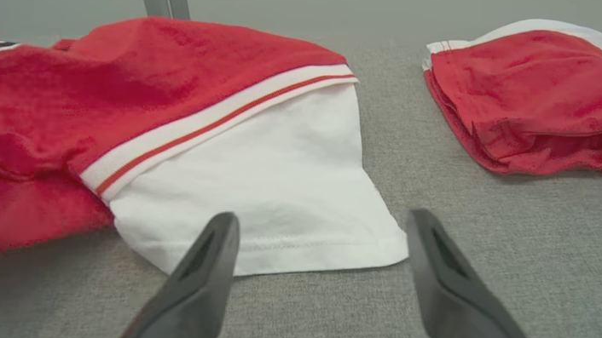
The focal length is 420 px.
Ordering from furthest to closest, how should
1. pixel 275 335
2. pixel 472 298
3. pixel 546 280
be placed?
pixel 546 280 → pixel 275 335 → pixel 472 298

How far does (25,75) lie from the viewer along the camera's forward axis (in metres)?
0.208

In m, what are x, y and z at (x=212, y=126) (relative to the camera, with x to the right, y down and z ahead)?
(-0.047, -0.023, 0.229)

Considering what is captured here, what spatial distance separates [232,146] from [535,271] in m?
0.165

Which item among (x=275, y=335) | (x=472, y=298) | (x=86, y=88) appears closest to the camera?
(x=472, y=298)

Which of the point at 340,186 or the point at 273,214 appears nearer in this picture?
the point at 273,214

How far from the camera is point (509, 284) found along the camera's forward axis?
194 mm

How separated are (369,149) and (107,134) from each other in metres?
0.151

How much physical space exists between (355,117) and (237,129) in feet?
0.230

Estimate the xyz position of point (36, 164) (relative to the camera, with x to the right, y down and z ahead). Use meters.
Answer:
(-0.121, -0.002, 0.192)

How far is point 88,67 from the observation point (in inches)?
8.48

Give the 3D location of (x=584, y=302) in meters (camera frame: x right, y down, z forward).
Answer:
(0.131, 0.062, 0.188)

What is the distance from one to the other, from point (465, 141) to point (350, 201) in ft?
0.330

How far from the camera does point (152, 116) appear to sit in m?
0.222

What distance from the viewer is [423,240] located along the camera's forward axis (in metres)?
0.093

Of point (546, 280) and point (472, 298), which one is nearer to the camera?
point (472, 298)

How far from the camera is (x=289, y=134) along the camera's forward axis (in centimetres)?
23.9

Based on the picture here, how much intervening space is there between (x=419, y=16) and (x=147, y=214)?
2.394 feet

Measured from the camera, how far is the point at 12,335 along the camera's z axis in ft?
0.570

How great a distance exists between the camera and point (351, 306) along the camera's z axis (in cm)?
18.6

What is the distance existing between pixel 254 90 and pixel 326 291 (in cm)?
11.9

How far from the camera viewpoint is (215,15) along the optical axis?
2.538 ft

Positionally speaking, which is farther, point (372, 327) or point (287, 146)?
point (287, 146)
